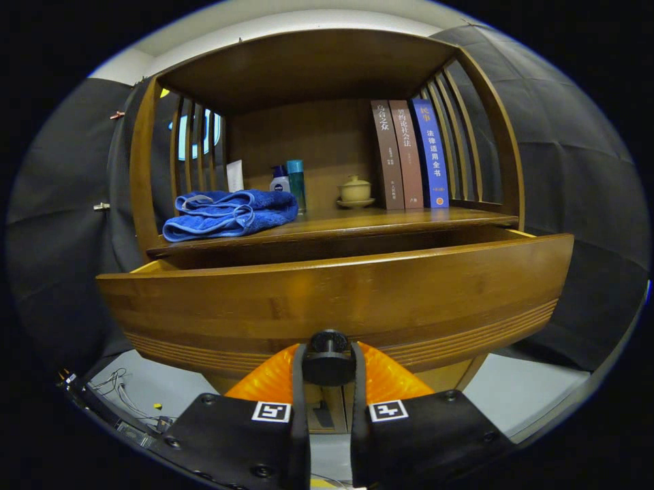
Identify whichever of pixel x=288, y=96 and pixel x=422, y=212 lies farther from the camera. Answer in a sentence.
Between pixel x=288, y=96 and pixel x=422, y=212, the more distant from the lens is pixel x=288, y=96.
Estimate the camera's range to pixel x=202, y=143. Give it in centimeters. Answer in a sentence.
The camera is separated from pixel x=202, y=143 by 40.0cm.
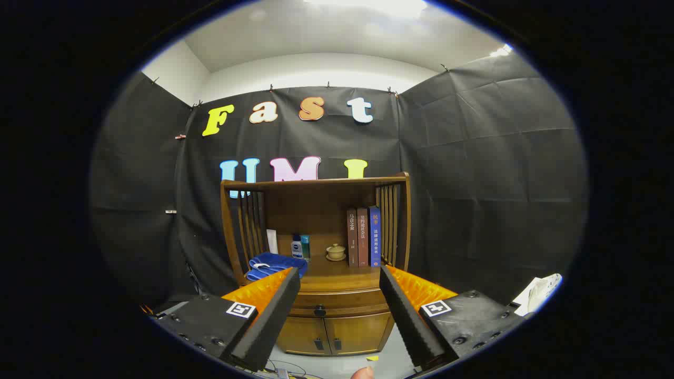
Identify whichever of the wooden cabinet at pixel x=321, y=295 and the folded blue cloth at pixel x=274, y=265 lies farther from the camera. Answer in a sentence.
Between the wooden cabinet at pixel x=321, y=295 and the folded blue cloth at pixel x=274, y=265, the more distant from the lens is the folded blue cloth.
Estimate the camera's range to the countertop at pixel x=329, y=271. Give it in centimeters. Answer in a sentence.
The camera is separated from the countertop at pixel x=329, y=271 by 59.9cm.
